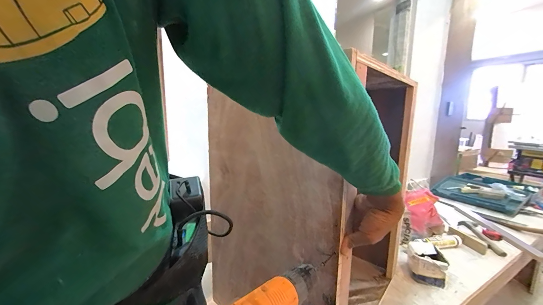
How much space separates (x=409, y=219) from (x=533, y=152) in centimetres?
182.6

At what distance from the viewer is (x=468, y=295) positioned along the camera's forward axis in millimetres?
773

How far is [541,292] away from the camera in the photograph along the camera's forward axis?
52.74 inches

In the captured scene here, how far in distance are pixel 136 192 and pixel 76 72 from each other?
10.2 cm

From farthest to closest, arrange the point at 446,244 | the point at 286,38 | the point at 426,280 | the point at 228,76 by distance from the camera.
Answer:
the point at 446,244
the point at 426,280
the point at 228,76
the point at 286,38

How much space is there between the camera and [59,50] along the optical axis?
0.440 feet

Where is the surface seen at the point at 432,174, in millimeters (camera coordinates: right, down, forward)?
(1337, 184, 1938)

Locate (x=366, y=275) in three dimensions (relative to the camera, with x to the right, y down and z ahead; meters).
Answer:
(0.336, 0.439, 0.831)

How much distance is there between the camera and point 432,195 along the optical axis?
1049 mm

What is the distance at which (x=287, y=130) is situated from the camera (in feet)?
0.888

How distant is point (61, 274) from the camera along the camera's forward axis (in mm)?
185

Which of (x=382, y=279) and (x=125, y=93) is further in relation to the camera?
(x=382, y=279)

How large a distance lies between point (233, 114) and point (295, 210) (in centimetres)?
28.1

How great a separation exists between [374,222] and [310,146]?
0.226 m

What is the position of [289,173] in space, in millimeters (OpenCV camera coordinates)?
(38, 45, 492)

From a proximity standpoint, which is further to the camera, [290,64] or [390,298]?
[390,298]

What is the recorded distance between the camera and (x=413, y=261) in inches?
33.03

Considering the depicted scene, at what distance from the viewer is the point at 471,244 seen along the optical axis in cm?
100.9

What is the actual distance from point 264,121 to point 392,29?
1.795m

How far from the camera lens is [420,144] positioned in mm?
1933

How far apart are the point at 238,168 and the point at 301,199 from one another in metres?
0.197

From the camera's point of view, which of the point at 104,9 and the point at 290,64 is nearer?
the point at 104,9

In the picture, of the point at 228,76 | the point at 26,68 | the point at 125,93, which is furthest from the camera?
the point at 228,76
